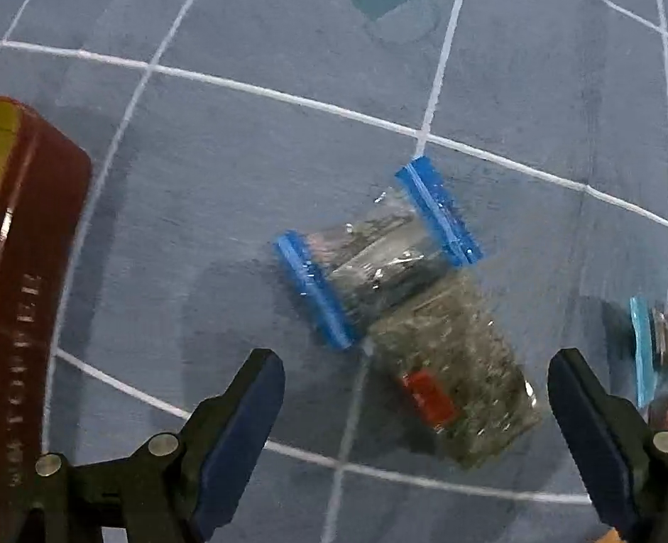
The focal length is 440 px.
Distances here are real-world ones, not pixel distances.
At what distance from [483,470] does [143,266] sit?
148mm

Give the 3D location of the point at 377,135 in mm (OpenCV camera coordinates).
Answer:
(16, -52, 163)

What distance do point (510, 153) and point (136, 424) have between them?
182 millimetres

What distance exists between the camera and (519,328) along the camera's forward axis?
152 mm

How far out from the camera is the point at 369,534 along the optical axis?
142mm

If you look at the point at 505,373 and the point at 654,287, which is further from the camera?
the point at 654,287

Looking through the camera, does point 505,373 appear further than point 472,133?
No

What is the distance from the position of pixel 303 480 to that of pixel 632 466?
115mm

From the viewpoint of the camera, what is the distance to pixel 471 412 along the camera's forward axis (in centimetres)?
12.5

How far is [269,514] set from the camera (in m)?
0.144

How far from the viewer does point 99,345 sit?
154 mm

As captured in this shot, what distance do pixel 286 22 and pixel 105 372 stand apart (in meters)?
0.163

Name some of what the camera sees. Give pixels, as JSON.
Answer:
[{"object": "blue-edged clear packet", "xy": [378, 252]}]

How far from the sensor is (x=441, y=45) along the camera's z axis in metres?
0.168

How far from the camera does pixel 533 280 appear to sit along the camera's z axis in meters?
0.154

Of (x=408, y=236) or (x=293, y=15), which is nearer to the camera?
(x=408, y=236)

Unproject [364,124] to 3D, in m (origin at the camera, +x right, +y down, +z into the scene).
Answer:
(0.011, -0.057, 0.163)

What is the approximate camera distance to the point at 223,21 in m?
0.172
